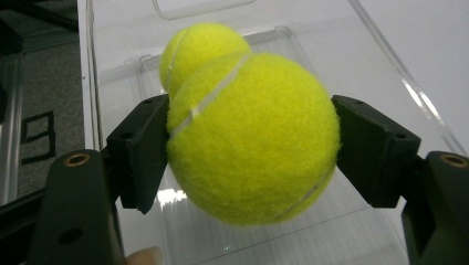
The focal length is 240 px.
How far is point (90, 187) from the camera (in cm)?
6.3
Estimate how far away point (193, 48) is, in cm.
14.6
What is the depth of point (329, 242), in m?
0.16
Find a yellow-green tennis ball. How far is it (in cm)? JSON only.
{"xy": [252, 124], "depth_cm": 7.9}
